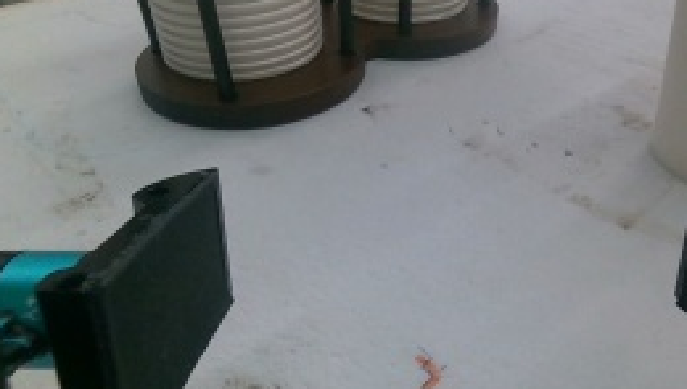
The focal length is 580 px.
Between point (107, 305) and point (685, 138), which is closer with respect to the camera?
point (107, 305)

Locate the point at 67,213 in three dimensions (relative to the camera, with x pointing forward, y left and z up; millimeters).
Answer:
(208, 95, -6)

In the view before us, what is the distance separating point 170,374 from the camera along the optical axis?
0.08 m

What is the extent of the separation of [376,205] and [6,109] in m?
0.18

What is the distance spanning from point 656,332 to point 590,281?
24 millimetres

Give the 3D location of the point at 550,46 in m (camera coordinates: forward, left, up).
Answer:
(0.308, -0.115, 0.082)

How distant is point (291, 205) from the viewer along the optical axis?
206 mm

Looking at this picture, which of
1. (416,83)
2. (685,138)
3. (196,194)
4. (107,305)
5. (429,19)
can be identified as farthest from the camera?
(429,19)

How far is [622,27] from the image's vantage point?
326mm

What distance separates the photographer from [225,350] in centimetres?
15.7

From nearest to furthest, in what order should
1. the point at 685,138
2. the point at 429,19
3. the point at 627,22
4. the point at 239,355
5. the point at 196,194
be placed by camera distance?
the point at 196,194 < the point at 239,355 < the point at 685,138 < the point at 429,19 < the point at 627,22

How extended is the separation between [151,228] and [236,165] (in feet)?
0.48

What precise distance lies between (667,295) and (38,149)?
0.24 m

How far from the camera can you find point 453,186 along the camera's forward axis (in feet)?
0.69

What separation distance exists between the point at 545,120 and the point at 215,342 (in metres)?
0.17

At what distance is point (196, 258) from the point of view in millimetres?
94

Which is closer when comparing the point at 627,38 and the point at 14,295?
the point at 14,295

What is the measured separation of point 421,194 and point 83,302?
15.1 centimetres

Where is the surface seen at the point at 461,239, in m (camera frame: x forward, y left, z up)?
(0.187, -0.039, -0.015)

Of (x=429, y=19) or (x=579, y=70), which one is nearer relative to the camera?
(x=579, y=70)

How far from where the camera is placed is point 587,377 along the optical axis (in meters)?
0.14

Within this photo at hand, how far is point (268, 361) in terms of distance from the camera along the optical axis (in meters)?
0.15

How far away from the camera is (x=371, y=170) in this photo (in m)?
0.22
